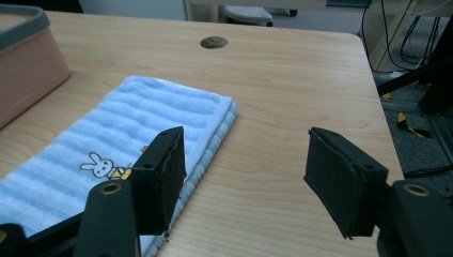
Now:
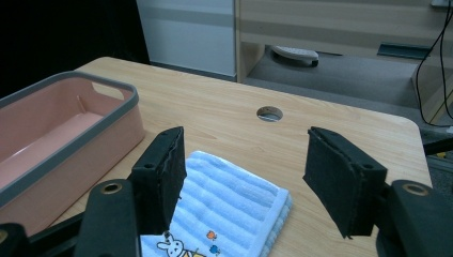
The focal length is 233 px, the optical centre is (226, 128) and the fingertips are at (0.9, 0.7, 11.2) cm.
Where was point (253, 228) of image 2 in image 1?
[194, 136]
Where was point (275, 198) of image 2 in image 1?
[217, 105]
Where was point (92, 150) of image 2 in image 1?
out of view
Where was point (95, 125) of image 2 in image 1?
out of view
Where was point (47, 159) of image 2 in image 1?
out of view
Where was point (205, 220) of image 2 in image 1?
[139, 136]
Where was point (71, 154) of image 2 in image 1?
out of view
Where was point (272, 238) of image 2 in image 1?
[216, 142]
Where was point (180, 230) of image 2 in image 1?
[109, 150]
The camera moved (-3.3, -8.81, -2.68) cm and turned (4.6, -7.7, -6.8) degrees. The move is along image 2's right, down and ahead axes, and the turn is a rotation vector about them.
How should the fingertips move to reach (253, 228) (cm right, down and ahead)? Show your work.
In image 1: (194, 136)
Lens distortion: small
Corrected for the turn = (194, 136) rotated by (-4.6, 7.7, 6.8) degrees = (224, 153)
Disparity in y = 153 - 228 = -75 px
Pixels from centre = 153 - 128 = 25 px
Depth = (focal length * move down - pixels from centre * move ahead) / disparity = (233 * (-8.81) - 25 * (-2.68)) / (-75) = (-2052.73 - (-67)) / (-75) = -1985.73 / (-75) = 26.5 cm
Right of the camera = (x - centre x) * depth / focal length = (253 - 226) * 26.5 / 233 = 3.1 cm
Down from the camera = (y - centre y) * depth / focal length = (228 - 128) * 26.5 / 233 = 11.4 cm
From the fingertips = (right, down, depth) - fingertips = (3.1, 11.4, 26.5) - (0.9, 0.7, 11.2) = (2.2, 10.7, 15.3) cm
Between the fingers? no
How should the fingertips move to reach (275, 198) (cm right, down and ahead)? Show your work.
In image 1: (217, 105)
Lens distortion: small
Corrected for the turn = (217, 105) rotated by (-4.6, 7.7, 6.8) degrees = (250, 125)
Disparity in y = 125 - 198 = -73 px
Pixels from centre = 125 - 128 = -3 px
Depth = (focal length * move down - pixels from centre * move ahead) / disparity = (233 * (-8.81) - (-3) * (-2.68)) / (-73) = (-2052.73 - 8.04) / (-73) = -2060.77 / (-73) = 28.2 cm
Right of the camera = (x - centre x) * depth / focal length = (275 - 226) * 28.2 / 233 = 5.9 cm
Down from the camera = (y - centre y) * depth / focal length = (198 - 128) * 28.2 / 233 = 8.5 cm
From the fingertips = (right, down, depth) - fingertips = (5.9, 8.5, 28.2) - (0.9, 0.7, 11.2) = (5.0, 7.8, 17.0) cm
Between the fingers? no
